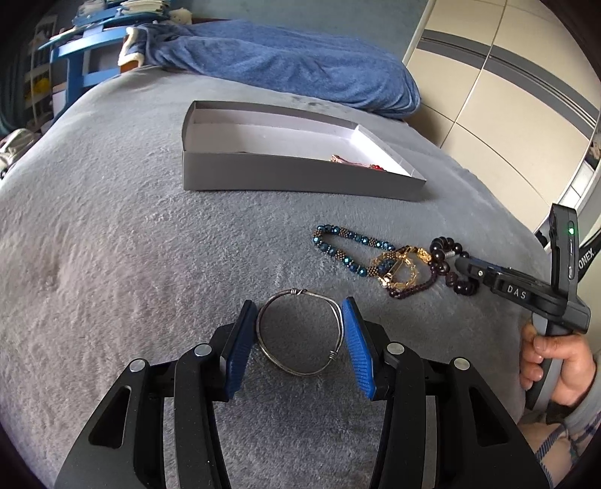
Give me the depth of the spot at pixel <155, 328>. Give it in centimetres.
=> I'd estimate 9.4cm.
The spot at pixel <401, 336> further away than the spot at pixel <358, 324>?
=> yes
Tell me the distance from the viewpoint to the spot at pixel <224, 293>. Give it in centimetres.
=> Approximately 12.2cm.
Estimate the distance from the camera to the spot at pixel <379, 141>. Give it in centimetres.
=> I'd say 33.8cm.
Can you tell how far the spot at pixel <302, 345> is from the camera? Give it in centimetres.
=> 11.4cm or so.
